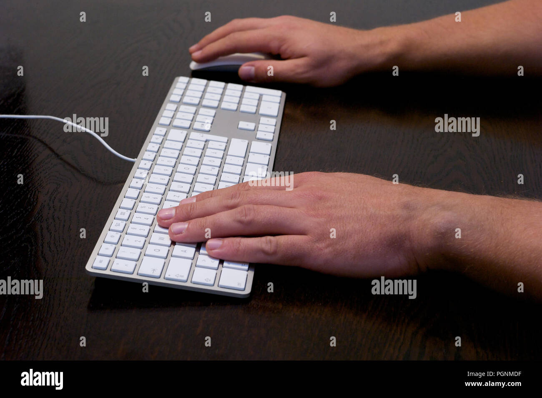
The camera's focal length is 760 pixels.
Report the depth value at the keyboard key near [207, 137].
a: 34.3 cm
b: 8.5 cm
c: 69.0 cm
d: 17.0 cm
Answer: c
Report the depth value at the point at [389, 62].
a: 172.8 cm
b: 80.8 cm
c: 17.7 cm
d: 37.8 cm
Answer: b
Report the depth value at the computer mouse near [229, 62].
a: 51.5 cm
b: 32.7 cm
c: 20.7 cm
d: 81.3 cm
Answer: d
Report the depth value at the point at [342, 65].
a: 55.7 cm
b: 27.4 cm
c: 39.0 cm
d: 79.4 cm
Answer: d
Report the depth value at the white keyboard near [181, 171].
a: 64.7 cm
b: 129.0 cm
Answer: a
